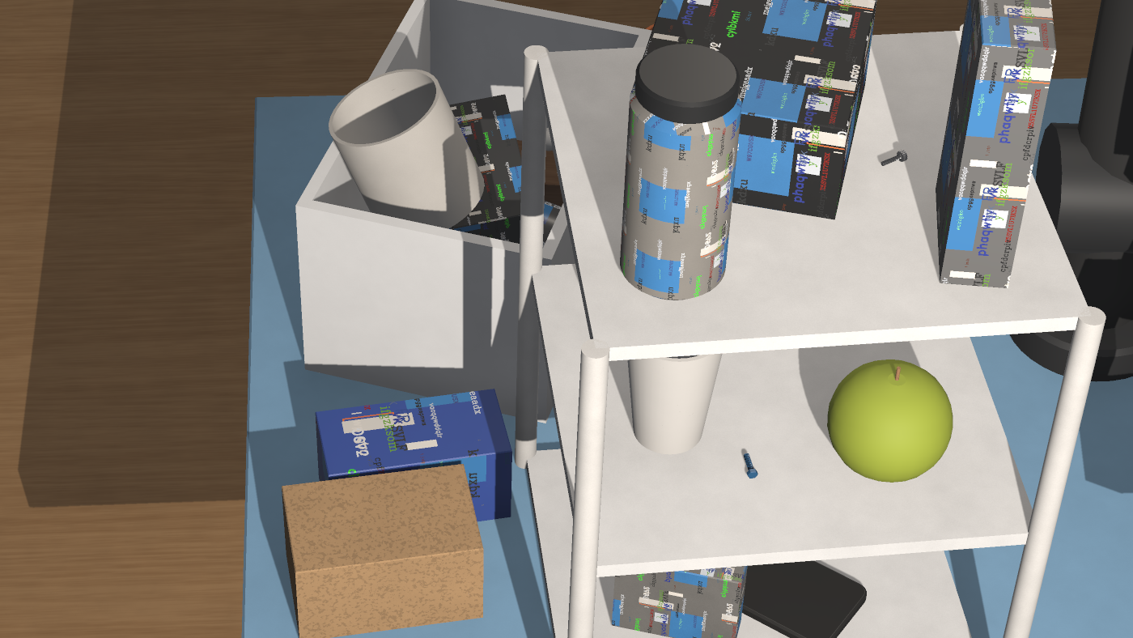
Looking through the camera, the jar at (680, 171) is about 5 ft away.
The camera is separated from pixel (963, 626) by 6 ft.
The estimated depth of the bolt at (899, 156) from the camera is 5 ft.
The box at (992, 138) sits 5 ft from the camera.
